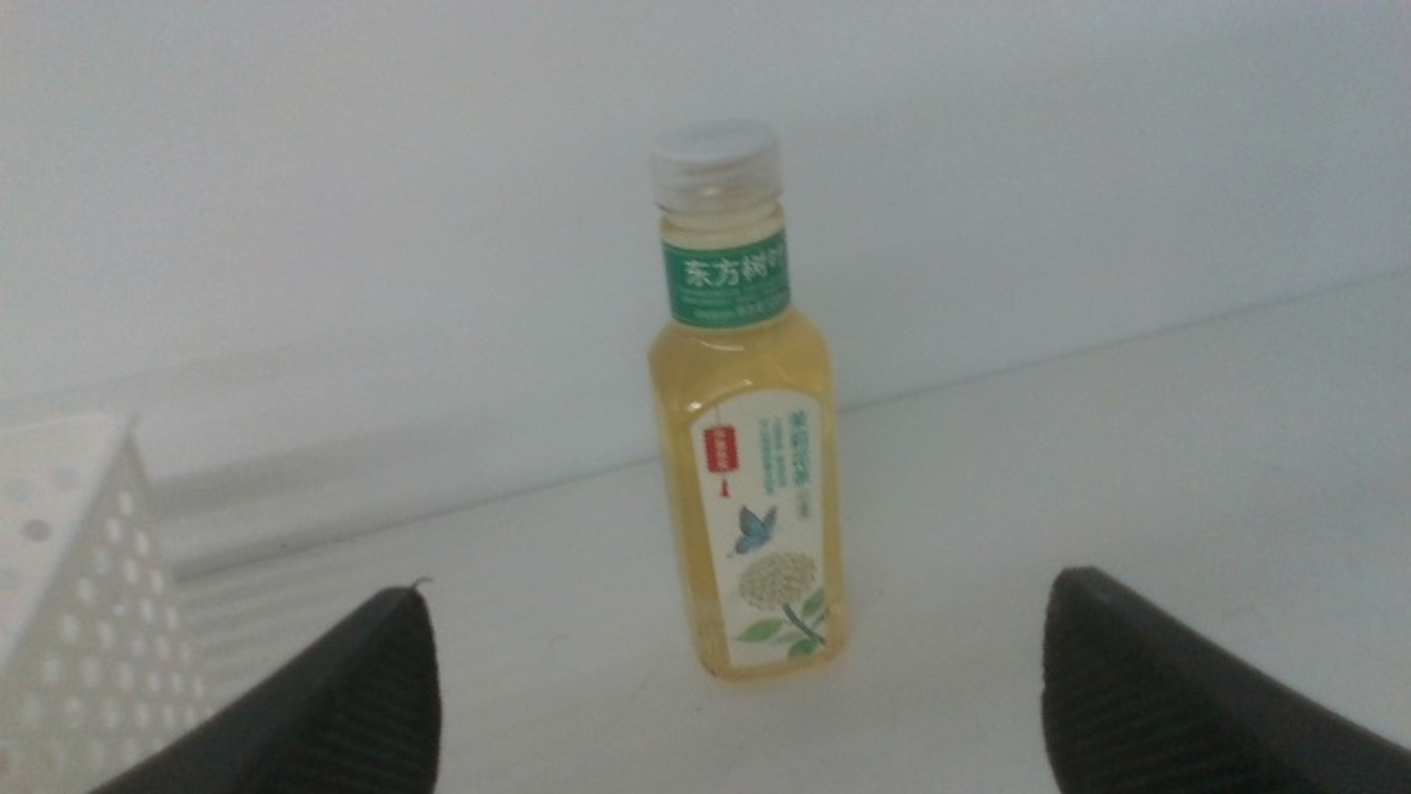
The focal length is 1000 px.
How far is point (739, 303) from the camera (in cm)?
31.9
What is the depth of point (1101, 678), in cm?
10.3
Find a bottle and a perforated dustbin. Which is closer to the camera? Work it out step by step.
Bottle: pixel (748, 444), depth ≈ 33.6 cm
Perforated dustbin: pixel (67, 596), depth ≈ 28.4 cm
Depths: 28.4 < 33.6
Closer: perforated dustbin
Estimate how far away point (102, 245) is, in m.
0.413
